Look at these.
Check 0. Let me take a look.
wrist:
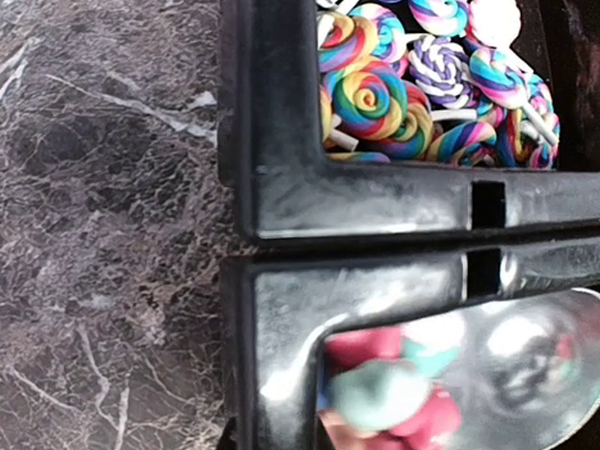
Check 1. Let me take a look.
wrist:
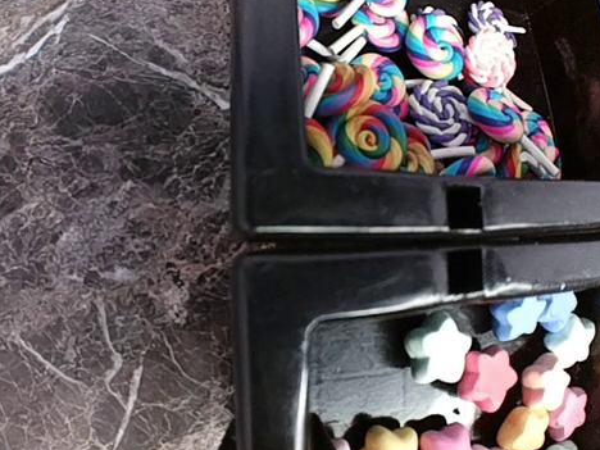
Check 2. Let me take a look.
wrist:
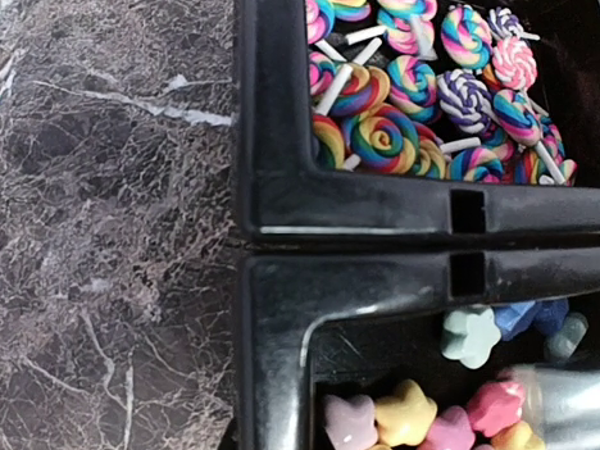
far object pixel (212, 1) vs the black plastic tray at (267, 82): pixel (212, 1)
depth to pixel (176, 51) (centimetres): 18.7
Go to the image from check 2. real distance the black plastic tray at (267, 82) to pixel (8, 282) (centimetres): 19.2
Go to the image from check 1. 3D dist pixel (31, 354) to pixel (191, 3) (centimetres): 17.4
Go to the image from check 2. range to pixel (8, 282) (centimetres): 18.2
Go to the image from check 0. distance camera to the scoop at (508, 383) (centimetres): 12.1
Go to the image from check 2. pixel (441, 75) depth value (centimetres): 16.1
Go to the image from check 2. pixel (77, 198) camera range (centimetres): 18.4
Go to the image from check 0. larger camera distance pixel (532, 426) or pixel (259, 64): pixel (532, 426)
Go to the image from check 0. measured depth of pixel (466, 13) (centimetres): 13.5
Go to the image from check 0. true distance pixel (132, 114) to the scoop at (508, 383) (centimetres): 17.9
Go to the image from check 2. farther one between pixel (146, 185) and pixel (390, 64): pixel (146, 185)
